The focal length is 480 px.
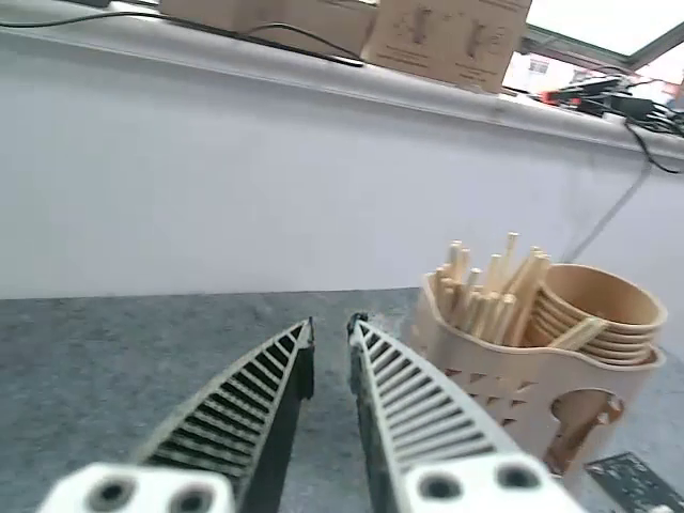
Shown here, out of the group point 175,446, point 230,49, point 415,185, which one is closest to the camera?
point 175,446

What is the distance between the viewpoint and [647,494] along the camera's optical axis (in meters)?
0.437

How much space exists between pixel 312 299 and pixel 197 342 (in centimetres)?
16.6

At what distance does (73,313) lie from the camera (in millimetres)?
444

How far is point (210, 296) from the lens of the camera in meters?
0.532

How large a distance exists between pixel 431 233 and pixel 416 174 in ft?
0.289

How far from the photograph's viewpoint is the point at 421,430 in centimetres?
8.8

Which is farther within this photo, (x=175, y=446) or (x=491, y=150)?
(x=491, y=150)

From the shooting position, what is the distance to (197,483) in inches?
2.86

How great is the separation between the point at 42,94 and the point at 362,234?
347mm

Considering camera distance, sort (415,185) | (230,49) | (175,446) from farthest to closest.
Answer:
(415,185), (230,49), (175,446)

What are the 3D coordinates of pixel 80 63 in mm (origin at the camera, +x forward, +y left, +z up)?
(387, 200, 148)

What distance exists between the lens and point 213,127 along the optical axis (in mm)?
466

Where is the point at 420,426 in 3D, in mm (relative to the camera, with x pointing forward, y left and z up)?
(89, -16, -32)

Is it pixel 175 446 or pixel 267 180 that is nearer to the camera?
pixel 175 446

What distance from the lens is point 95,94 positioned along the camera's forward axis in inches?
15.98

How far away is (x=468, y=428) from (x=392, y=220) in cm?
50.6

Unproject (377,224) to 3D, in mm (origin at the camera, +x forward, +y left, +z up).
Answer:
(582, -55, 31)

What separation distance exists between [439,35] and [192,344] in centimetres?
41.4

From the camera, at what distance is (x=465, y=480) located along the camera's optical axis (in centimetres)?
7.3

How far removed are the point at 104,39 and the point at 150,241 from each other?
19.6cm

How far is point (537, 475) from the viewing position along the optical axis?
0.075 m

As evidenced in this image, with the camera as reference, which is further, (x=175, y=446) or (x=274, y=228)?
(x=274, y=228)
